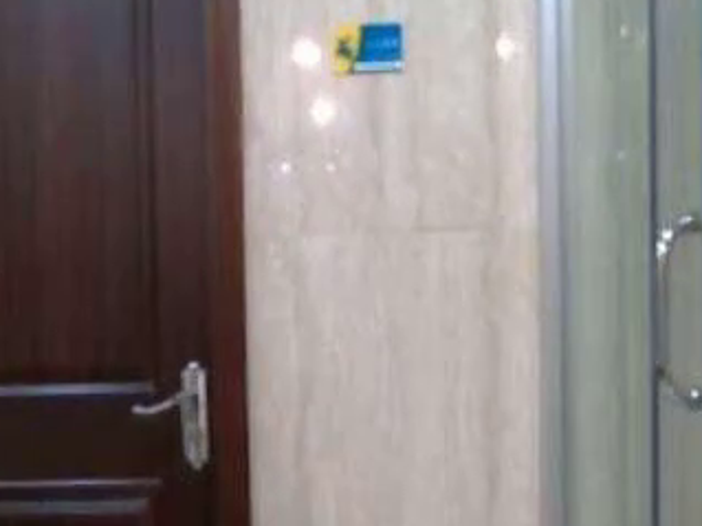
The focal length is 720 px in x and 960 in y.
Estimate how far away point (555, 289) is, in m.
1.25
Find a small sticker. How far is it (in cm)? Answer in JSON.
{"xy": [364, 49], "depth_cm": 127.1}
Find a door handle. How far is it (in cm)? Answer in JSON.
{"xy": [687, 392], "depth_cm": 81.6}
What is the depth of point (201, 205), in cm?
138.6
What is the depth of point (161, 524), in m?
1.41
